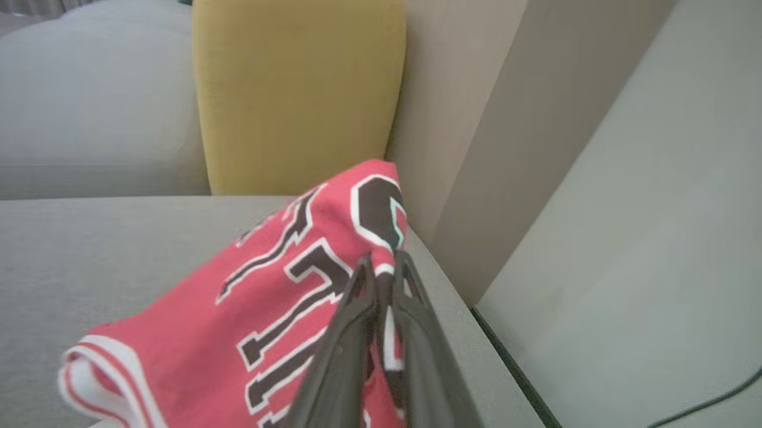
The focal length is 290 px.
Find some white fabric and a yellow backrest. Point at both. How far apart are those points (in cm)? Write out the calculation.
White fabric: at (102, 134), depth ~ 46.4 cm
Yellow backrest: at (300, 58), depth ~ 39.4 cm
Difference in the image plane ~ 35.7 cm
Depth difference = 46.4 - 39.4 = 7.0 cm
Straight-line distance = sqrt(difference in the image plane**2 + depth difference**2) = sqrt(35.7**2 + 7.0**2) = 36.4 cm
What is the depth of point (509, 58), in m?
0.31
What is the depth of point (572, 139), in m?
0.42
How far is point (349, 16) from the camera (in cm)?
38.8
